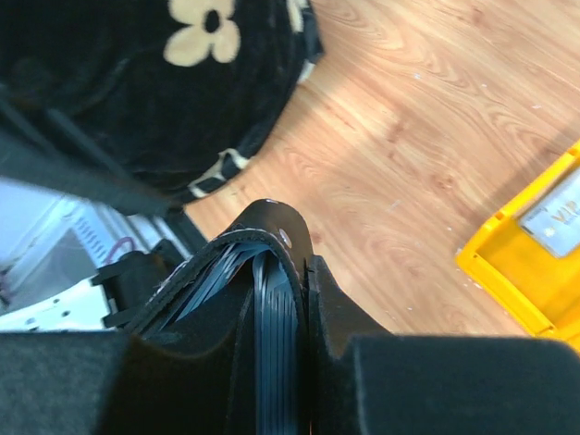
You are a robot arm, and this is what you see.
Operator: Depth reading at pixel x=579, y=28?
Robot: 17.6 in or so.
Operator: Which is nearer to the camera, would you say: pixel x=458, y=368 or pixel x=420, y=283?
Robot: It's pixel x=458, y=368.
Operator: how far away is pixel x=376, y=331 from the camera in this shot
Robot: I'd say 3.1 in.
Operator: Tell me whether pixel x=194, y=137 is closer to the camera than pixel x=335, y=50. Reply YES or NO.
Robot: YES
